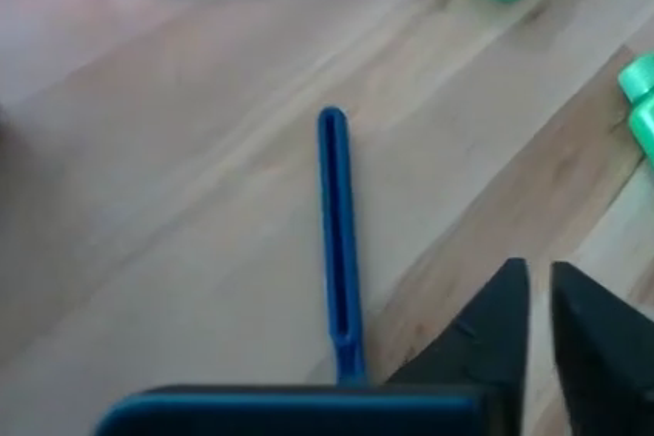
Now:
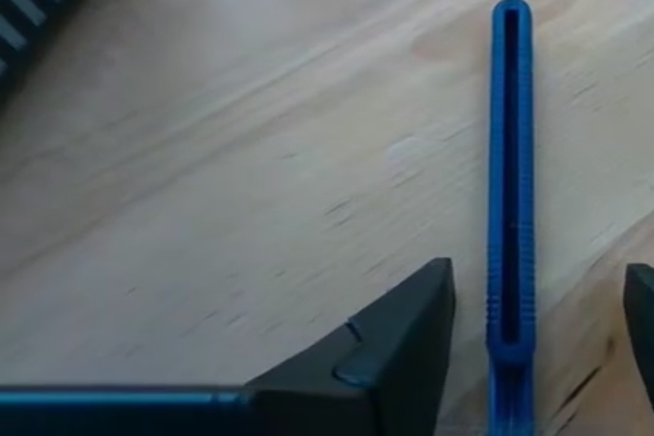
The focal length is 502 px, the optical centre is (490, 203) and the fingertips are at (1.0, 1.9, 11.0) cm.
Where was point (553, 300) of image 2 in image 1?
[379, 308]
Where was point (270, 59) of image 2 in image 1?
[144, 186]
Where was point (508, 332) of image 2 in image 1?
[341, 327]
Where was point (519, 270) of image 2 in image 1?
[346, 288]
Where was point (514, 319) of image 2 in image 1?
[344, 319]
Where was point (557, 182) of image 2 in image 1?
[371, 232]
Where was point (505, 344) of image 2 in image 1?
[339, 334]
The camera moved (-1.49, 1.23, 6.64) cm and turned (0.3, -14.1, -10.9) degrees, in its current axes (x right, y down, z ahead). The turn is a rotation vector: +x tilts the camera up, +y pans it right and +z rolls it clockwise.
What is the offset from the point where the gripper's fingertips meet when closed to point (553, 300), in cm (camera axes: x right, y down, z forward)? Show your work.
In image 1: (379, 308)
Lens distortion: small
Without the rotation = (379, 308) rotated by (-0.3, 14.1, 10.9) degrees = (486, 297)
Shift in x = 486 - 553 = -67 px
Pixels from centre = 486 - 490 = -4 px
Depth = (focal length × move right - pixels from centre × move ahead) / shift = (502 × (-1.49) - (-4) × 6.64) / (-67) = (-747.98 - (-26.56)) / (-67) = -721.42 / (-67) = 10.8 cm
Right of the camera = (x - centre x) × depth / focal length = (553 - 490) × 10.8 / 502 = 1.4 cm
Down from the camera = (y - centre y) × depth / focal length = (300 - 203) × 10.8 / 502 = 2.1 cm
Offset = (right, down, depth) - fingertips = (1.4, 2.1, 10.8) - (1.0, 1.9, 11.0) = (0.4, 0.2, -0.2) cm
Would the fingertips close on that exact spot? yes
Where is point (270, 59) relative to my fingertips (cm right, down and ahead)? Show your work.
In image 1: (144, 186)
Lens distortion: small
Without the rotation = (144, 186) rotated by (-0.3, 14.1, 10.9) degrees = (310, 144)
Shift in y = 144 - 59 = 85 px
Pixels from centre = 144 - 203 = -59 px
Depth = (focal length × move down - pixels from centre × move ahead) / shift = (502 × 1.23 - (-59) × 6.64) / 85 = (617.46 - (-391.76)) / 85 = 1009.22 / 85 = 11.9 cm
Right of the camera = (x - centre x) × depth / focal length = (270 - 490) × 11.9 / 502 = -5.2 cm
Down from the camera = (y - centre y) × depth / focal length = (59 - 203) × 11.9 / 502 = -3.4 cm
Offset = (right, down, depth) - fingertips = (-5.2, -3.4, 11.9) - (1.0, 1.9, 11.0) = (-6.2, -5.3, 0.9) cm
Would the fingertips close on that exact spot? no
